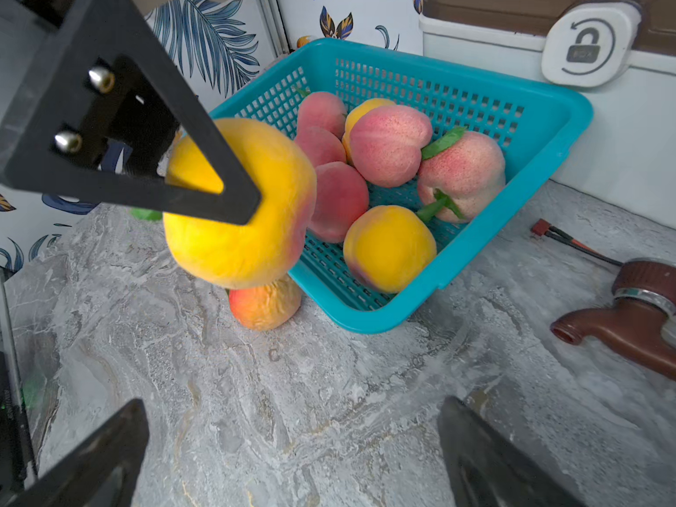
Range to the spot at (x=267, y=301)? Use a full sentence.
In this image, the depth of the spot at (x=267, y=301) is roughly 26.8 centimeters.
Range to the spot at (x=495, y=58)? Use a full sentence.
In this image, the depth of the spot at (x=495, y=58) is roughly 29.7 centimeters.
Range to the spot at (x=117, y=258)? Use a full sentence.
In this image, the depth of the spot at (x=117, y=258) is roughly 41.2 centimeters.
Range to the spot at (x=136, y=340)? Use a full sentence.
In this image, the depth of the spot at (x=136, y=340) is roughly 33.1 centimeters.
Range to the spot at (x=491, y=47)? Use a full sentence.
In this image, the depth of the spot at (x=491, y=47) is roughly 29.2 centimeters.
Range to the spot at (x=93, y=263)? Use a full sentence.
In this image, the depth of the spot at (x=93, y=263) is roughly 41.5 centimeters.
